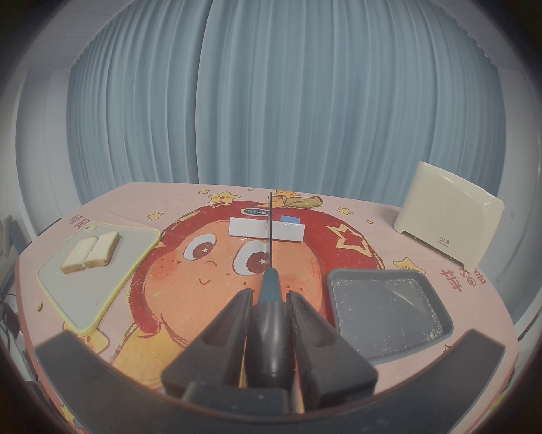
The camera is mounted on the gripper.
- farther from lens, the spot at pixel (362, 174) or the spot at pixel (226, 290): spot at pixel (362, 174)
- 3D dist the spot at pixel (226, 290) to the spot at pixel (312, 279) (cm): 10
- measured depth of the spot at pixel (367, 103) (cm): 60
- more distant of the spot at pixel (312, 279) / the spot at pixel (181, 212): spot at pixel (181, 212)
